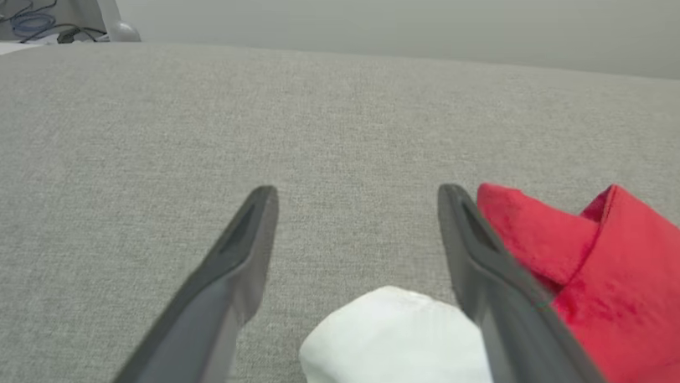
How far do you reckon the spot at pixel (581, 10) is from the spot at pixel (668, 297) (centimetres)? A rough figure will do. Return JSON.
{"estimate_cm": 50}
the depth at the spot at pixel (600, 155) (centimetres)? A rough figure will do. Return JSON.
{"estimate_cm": 30}
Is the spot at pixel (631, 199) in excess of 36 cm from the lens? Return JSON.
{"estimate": false}
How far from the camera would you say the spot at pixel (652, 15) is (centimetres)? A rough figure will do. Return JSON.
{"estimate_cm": 55}
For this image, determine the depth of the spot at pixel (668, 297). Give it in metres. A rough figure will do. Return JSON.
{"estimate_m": 0.20}
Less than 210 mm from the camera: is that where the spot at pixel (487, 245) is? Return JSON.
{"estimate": true}
